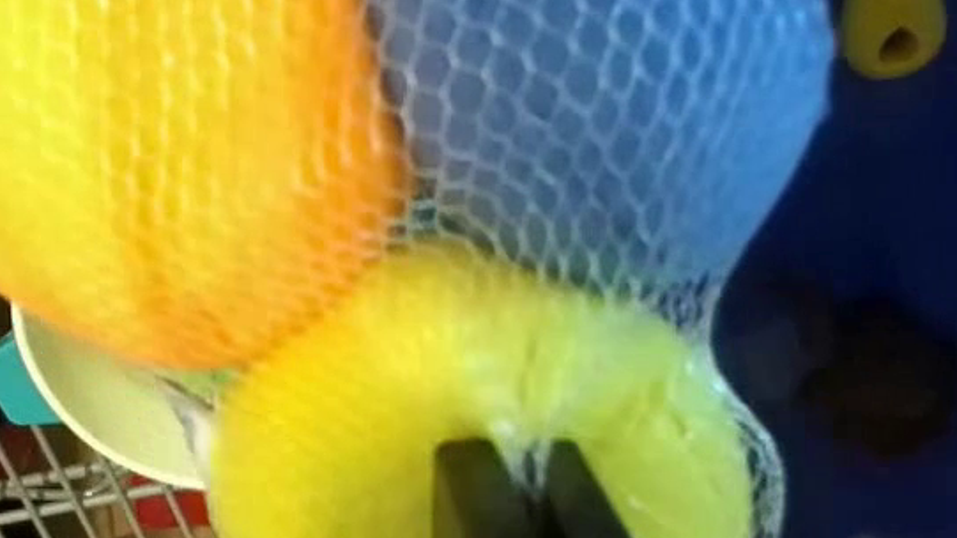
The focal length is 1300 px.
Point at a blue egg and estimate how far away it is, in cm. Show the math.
Position in the image: (598, 9)
Opposite edges: (377, 31), (830, 31)
Span in pixels = 830 - 377 = 453 px
Actual span ~ 5.5 cm
Depth = focal length * actual span / span in pixels = 1300 * 5.5 / 453 = 15.8 cm
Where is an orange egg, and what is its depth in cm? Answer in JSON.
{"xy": [133, 80], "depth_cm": 15.4}
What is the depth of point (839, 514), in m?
0.43
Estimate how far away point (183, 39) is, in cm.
15.3
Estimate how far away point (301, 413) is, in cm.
17.0
